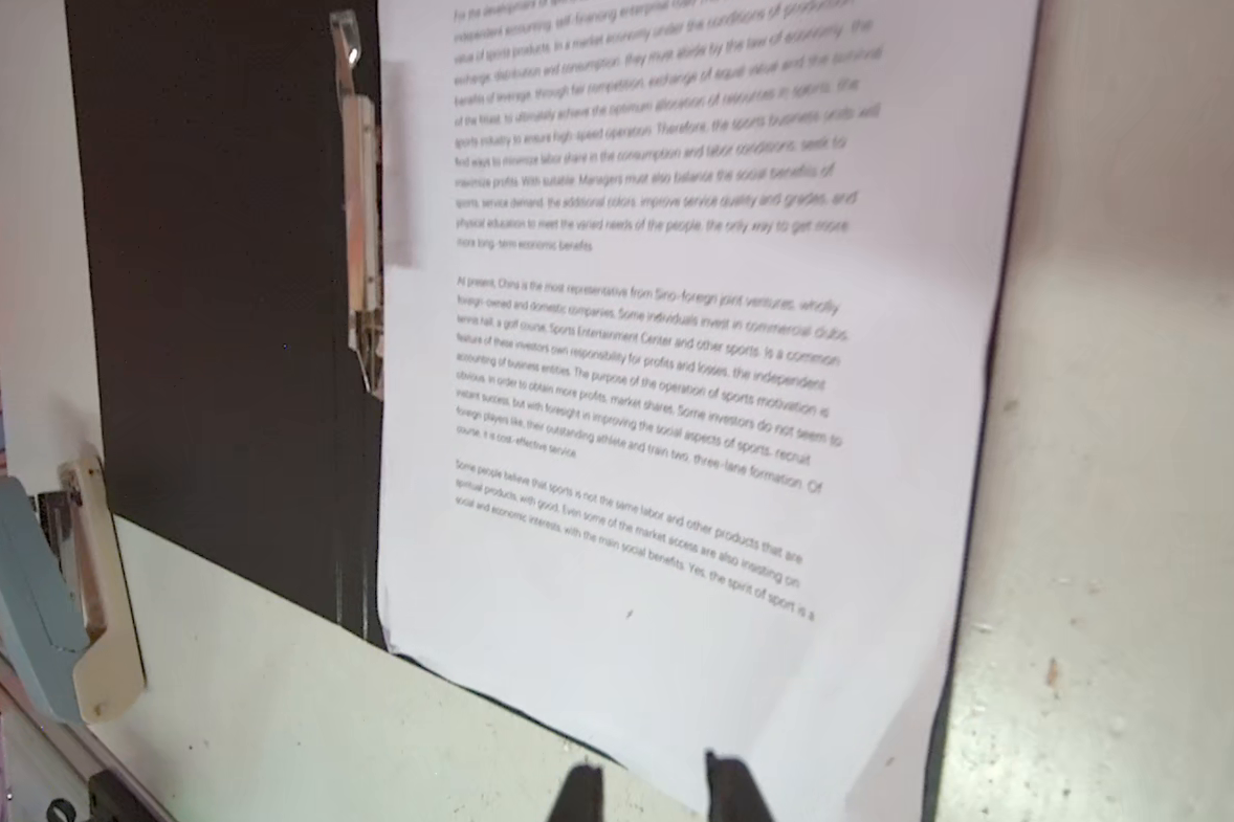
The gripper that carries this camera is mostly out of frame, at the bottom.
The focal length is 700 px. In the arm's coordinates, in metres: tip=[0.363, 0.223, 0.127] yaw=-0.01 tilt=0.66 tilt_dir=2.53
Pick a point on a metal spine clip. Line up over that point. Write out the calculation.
Metal spine clip: at (360, 120)
Spot straight below the gripper: (866, 556)
Error right in the image ~ -0.178 m
Error up in the image ~ 0.125 m
Image right, in the arm's axes = (cos(yaw), sin(yaw)) = (cos(-0.01), sin(-0.01)) = (1.000, -0.010)
Image up, in the arm's axes = (-sin(yaw), cos(yaw)) = (0.010, 1.000)
Move = error right * image right + error up * image up = -0.178 * (1.000, -0.010) + 0.125 * (0.010, 1.000) = (-0.177, 0.127) m
Goal = tip + move = (0.363, 0.223) + (-0.177, 0.127) = (0.186, 0.350) m
Length of the move = sqrt((-0.177)**2 + 0.127**2) = 0.218 m
Lined up before moving (within 0.02 m)? 0.218 >= 0.02, so no
